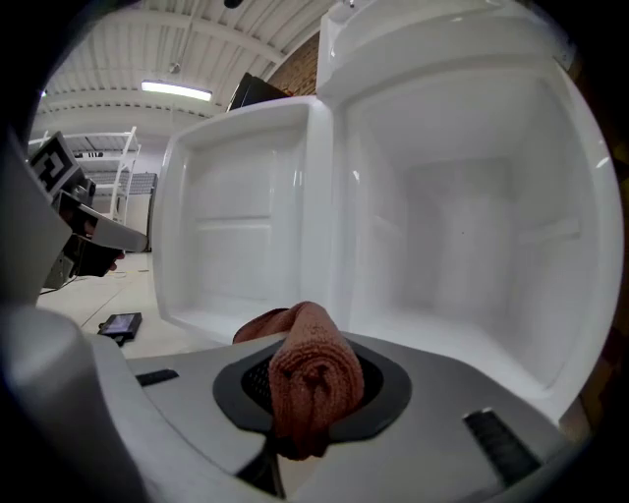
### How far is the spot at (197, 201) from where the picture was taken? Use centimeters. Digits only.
20

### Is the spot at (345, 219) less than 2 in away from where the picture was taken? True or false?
false

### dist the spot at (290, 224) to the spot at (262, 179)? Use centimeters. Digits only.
8

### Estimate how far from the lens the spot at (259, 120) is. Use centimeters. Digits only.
17

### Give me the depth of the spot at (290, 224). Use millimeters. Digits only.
185

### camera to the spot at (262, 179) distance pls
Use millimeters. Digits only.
190

